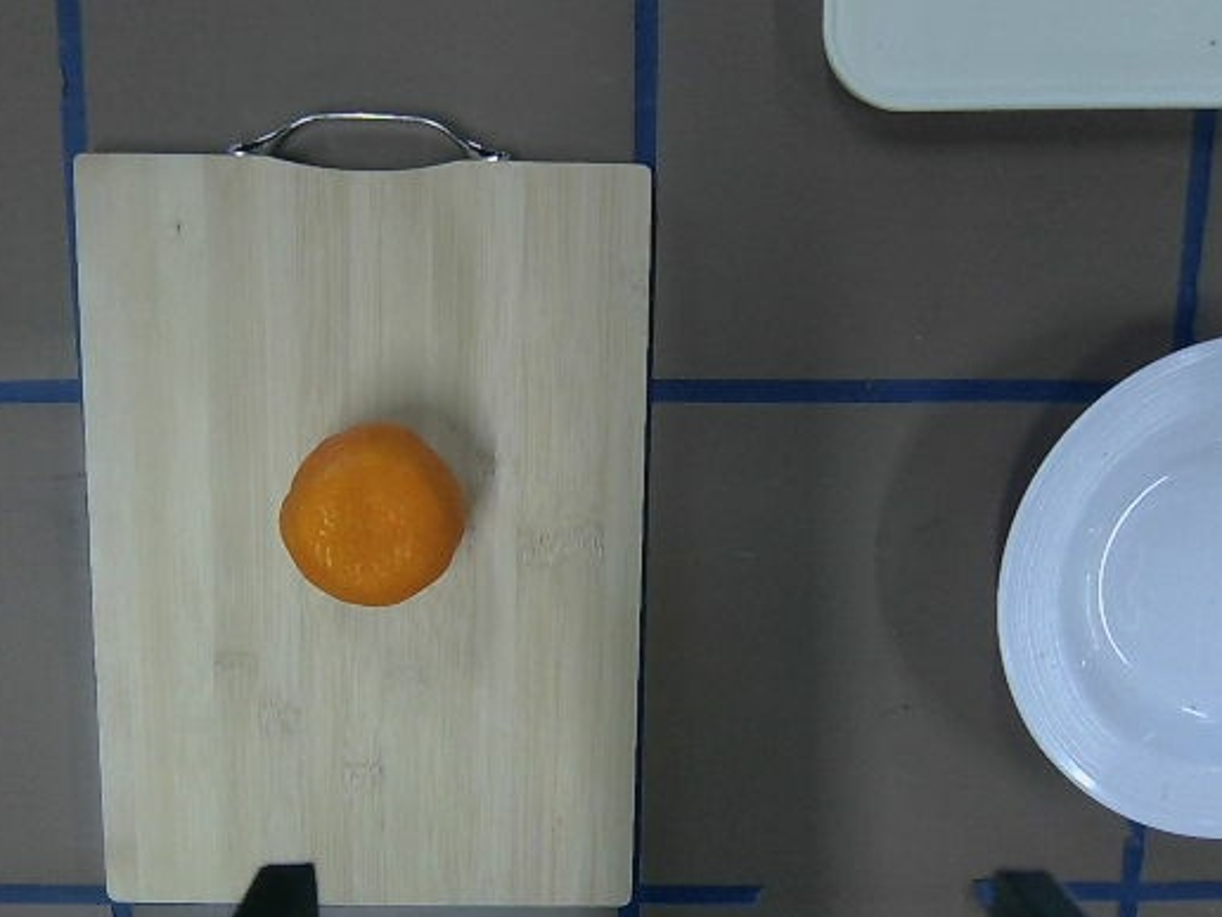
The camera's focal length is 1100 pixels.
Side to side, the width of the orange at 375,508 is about 7.1cm.
